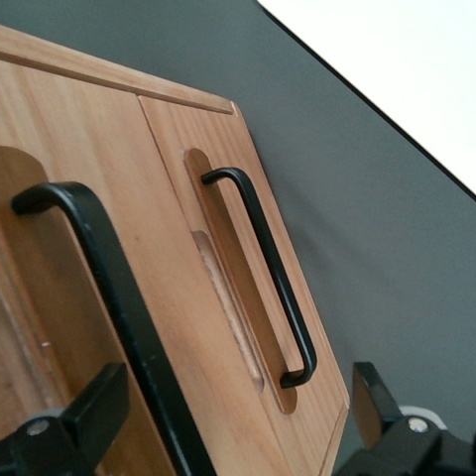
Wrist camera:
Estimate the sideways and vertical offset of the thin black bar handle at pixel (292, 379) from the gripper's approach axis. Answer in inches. right by 1.3 inches, down by 2.7 inches
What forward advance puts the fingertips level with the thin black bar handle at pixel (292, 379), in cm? 12.1 centimetres
